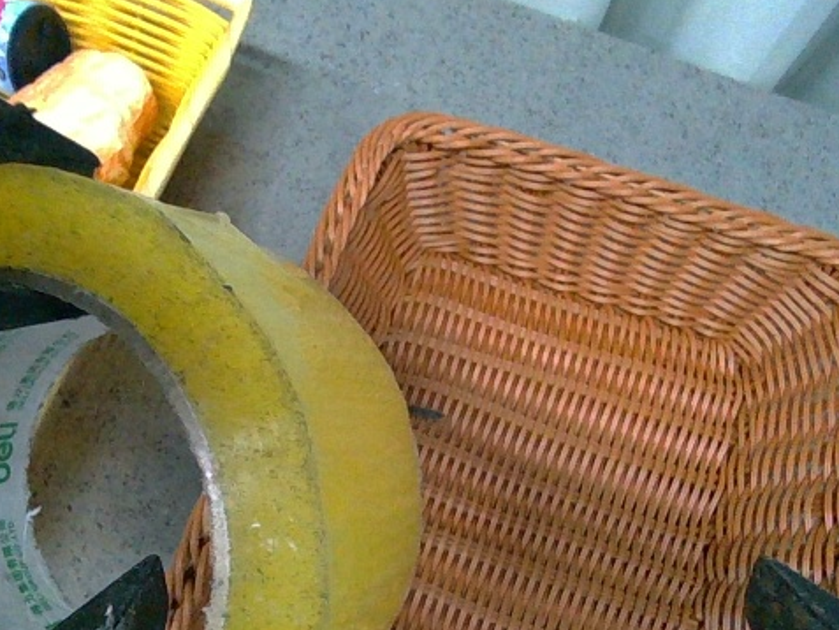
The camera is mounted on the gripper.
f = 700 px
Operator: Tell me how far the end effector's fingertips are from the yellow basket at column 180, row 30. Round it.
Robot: 0.33 m
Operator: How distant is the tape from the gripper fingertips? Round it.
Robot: 0.03 m
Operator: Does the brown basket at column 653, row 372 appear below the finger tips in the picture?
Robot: no
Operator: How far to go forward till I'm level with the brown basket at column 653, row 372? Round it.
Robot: 0.22 m
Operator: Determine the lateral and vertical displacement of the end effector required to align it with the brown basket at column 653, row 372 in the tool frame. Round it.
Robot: right: 0.12 m; down: 0.08 m
